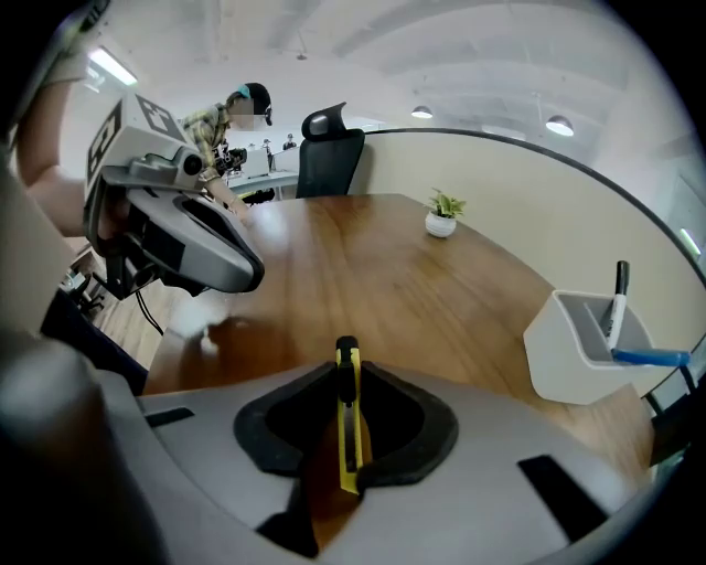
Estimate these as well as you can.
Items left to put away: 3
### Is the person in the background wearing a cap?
Yes, the person in the background is wearing a dark cap.

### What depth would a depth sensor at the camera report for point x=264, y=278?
about 20.7 centimetres

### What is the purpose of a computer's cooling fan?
A cooling fan moves air through the computer to carry heat away from its components.

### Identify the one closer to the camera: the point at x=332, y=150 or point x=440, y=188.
point x=440, y=188

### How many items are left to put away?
3 items

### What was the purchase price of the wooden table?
The photo does not show what the table cost, so I cannot tell.

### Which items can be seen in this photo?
Table, plant, pen holder, pens, chair, grippers, yellow-and-black tool, person, ceiling lamps

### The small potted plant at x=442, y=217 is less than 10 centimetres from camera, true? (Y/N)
N

